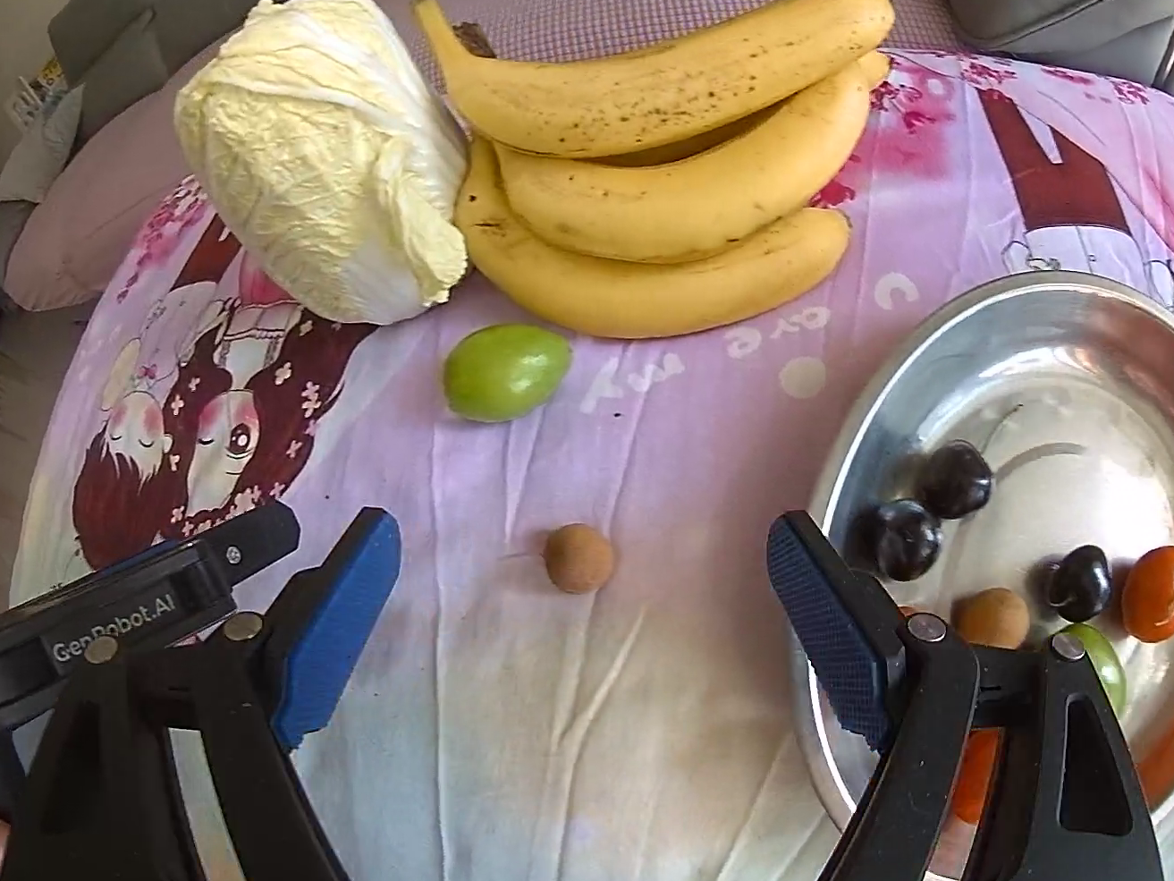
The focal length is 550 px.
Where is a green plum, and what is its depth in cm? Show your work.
Position in the image: (507, 370)
Edges: (442, 373), (566, 373)
Apparent span = 566 - 442 = 124 px
True span ≈ 5.1 cm
Depth = focal length · true span / apparent span = 550 · 5.1 / 124 = 22.6 cm
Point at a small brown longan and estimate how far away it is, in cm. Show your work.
Position in the image: (580, 558)
Edges: (544, 567), (614, 550)
Apparent span = √((614 - 544)² + (567 - 550)²) = 72 px
True span ≈ 2.6 cm
Depth = focal length · true span / apparent span = 550 · 2.6 / 72 = 19.9 cm
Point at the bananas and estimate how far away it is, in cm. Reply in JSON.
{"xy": [659, 190], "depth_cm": 19.2}
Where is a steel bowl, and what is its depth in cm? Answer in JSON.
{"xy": [909, 395], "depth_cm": 16.6}
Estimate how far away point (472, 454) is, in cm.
23.2
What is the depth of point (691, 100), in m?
0.173
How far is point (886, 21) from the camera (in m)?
0.158
